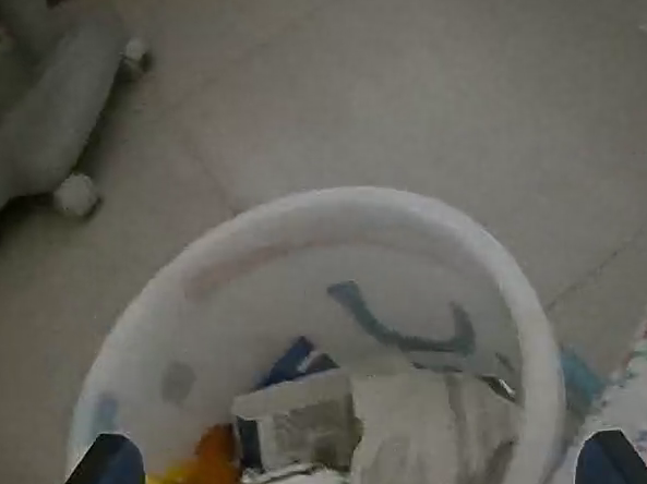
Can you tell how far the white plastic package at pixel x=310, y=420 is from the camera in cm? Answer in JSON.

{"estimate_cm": 29.4}

